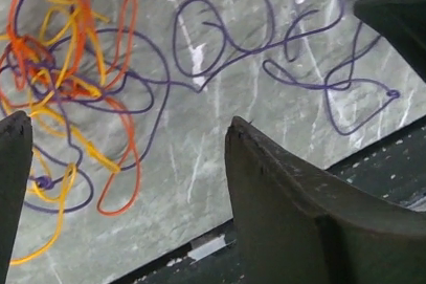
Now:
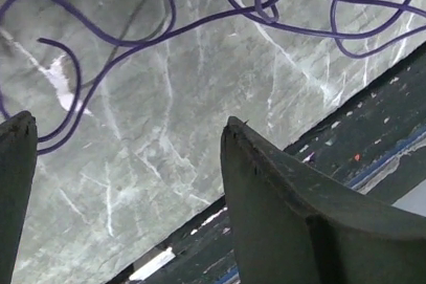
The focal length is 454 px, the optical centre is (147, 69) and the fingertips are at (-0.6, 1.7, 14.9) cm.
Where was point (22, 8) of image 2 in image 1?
[194, 7]
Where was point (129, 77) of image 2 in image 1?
[235, 73]
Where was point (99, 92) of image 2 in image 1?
[216, 77]
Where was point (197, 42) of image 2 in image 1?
[278, 63]
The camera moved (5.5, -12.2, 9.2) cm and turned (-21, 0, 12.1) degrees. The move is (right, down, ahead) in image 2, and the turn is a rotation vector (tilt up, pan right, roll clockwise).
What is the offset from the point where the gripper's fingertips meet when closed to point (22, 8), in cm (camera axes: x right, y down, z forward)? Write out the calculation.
Match in image 1: (194, 7)
Lens distortion: small
With the camera's turn undone = (194, 7) rotated by (21, 0, -12.1) degrees = (165, -189)
Parallax in y = -189 − 8 = -197 px
Pixels from centre = -189 − 69 = -258 px
Depth = (focal length × move down − pixels from centre × move ahead) / parallax = (454 × (-12.2) − (-258) × 9.2) / (-197) = (-5538.8 − (-2373.6)) / (-197) = -3165.2 / (-197) = 16.1 cm
Right of the camera = (x − centre x) × depth / focal length = (22 − 147) × 16.1 / 454 = -4.4 cm
Down from the camera = (y − centre y) × depth / focal length = (8 − 69) × 16.1 / 454 = -2.2 cm
From the fingertips = (right, down, depth) − fingertips = (-4.4, -2.2, 16.1) − (-0.6, 1.7, 14.9) = (-3.8, -3.9, 1.2) cm
Between the fingers? no
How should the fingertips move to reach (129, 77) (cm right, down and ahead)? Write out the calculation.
Match in image 1: (235, 73)
Lens distortion: small
With the camera's turn undone = (235, 73) rotated by (21, 0, -12.1) degrees = (222, -120)
Parallax in y = -120 − 77 = -197 px
Pixels from centre = -120 − 69 = -189 px
Depth = (focal length × move down − pixels from centre × move ahead) / parallax = (454 × (-12.2) − (-189) × 9.2) / (-197) = (-5538.8 − (-1738.8)) / (-197) = -3800 / (-197) = 19.3 cm
Right of the camera = (x − centre x) × depth / focal length = (129 − 147) × 19.3 / 454 = -0.8 cm
Down from the camera = (y − centre y) × depth / focal length = (77 − 69) × 19.3 / 454 = 0.3 cm
From the fingertips = (right, down, depth) − fingertips = (-0.8, 0.3, 19.3) − (-0.6, 1.7, 14.9) = (-0.2, -1.4, 4.4) cm
Between the fingers? no
